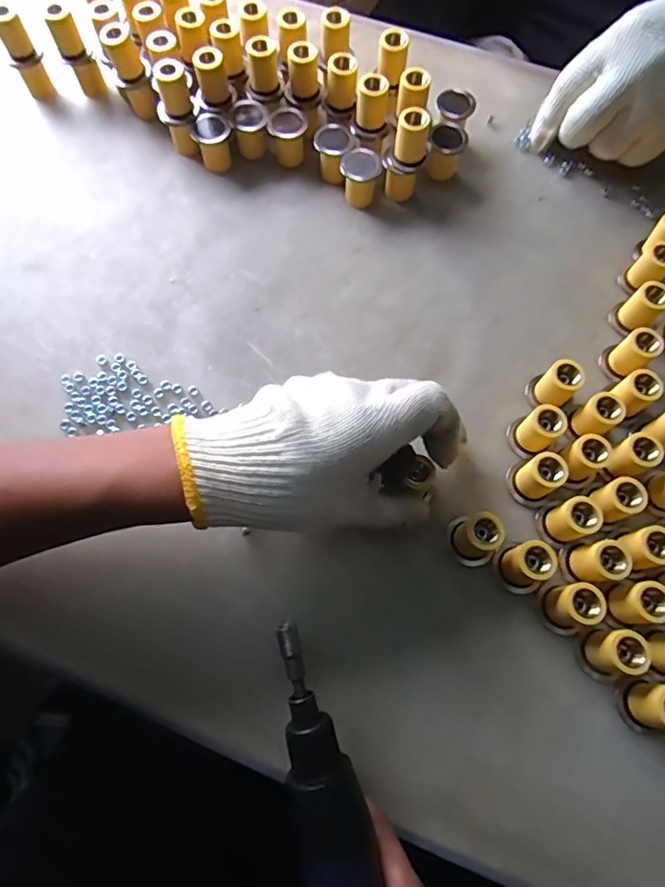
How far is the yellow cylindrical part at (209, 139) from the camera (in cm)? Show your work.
Endpoints: (212, 112), (212, 173)
Real size ≈ 4.8 cm
Size in the image = 173 - 112 = 61 px
Focal length ≈ 520 px
Distance from the camera = focal length * real size / size in the image = 520 * 4.8 / 61 = 40.9 cm
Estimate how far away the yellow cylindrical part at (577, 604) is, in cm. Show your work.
Endpoints: (541, 606), (606, 606)
Real size ≈ 3.7 cm
Size in the image = 606 - 541 = 65 px
Distance from the camera = focal length * real size / size in the image = 520 * 3.7 / 65 = 29.6 cm
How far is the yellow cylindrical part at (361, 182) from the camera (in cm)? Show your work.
Endpoints: (361, 147), (361, 210)
Real size ≈ 4.8 cm
Size in the image = 210 - 147 = 63 px
Distance from the camera = focal length * real size / size in the image = 520 * 4.8 / 63 = 39.6 cm
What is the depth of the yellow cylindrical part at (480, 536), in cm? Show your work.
Endpoints: (448, 539), (504, 539)
Real size ≈ 3.3 cm
Size in the image = 504 - 448 = 56 px
Distance from the camera = focal length * real size / size in the image = 520 * 3.3 / 56 = 30.6 cm
